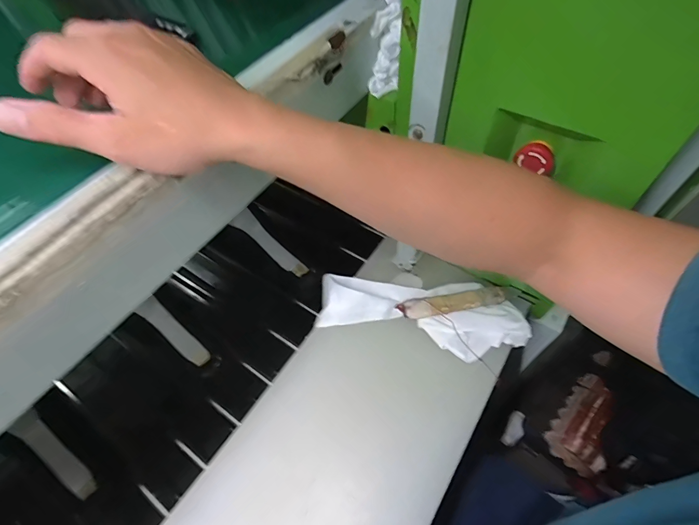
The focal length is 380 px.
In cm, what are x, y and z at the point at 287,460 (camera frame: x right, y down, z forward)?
(-7.7, 24.6, 47.8)

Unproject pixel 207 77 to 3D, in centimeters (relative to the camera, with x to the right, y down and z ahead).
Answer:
(-9.1, -11.9, 24.7)

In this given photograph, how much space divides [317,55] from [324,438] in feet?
1.403

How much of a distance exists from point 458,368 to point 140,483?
43.3 centimetres

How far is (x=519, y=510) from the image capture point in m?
0.608

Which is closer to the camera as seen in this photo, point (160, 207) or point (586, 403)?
point (160, 207)

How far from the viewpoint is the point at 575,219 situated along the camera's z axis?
10.48 inches

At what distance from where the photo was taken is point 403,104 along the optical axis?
16.81 inches

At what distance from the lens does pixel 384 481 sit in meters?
0.445

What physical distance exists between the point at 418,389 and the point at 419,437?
0.056 meters

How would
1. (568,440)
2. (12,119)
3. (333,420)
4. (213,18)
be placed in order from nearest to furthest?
(12,119) < (333,420) < (213,18) < (568,440)

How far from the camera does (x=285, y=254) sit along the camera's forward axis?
62.3 centimetres

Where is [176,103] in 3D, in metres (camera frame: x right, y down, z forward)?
(-0.105, -0.097, 0.234)

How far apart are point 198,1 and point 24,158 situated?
379 millimetres

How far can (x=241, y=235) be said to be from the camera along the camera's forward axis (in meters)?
0.614

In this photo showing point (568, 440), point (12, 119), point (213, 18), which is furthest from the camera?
point (568, 440)

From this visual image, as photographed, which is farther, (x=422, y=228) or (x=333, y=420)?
(x=333, y=420)

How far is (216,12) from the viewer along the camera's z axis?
0.534 meters

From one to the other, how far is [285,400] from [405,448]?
0.173m

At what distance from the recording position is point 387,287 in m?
0.560

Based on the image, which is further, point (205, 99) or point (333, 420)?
point (333, 420)

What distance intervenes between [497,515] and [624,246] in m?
0.550

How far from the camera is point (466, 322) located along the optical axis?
1.711ft
